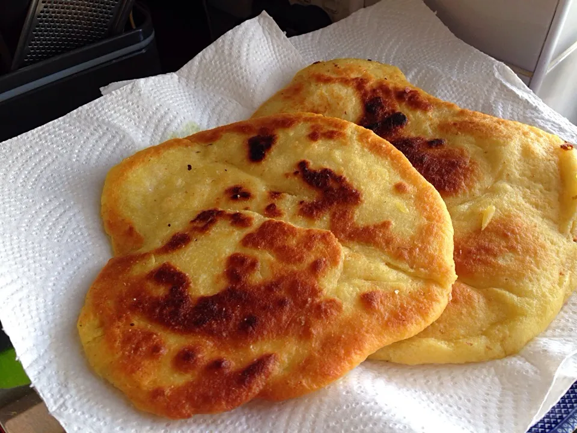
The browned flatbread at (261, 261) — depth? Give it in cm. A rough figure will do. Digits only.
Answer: 37
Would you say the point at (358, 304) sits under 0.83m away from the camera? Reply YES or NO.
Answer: YES
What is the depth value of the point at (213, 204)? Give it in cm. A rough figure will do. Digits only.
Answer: 40
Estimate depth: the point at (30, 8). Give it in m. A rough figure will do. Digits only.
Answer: 0.43
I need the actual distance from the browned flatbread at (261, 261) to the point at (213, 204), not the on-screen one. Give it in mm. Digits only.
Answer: 49
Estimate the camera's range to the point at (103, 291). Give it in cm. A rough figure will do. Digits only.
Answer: 37
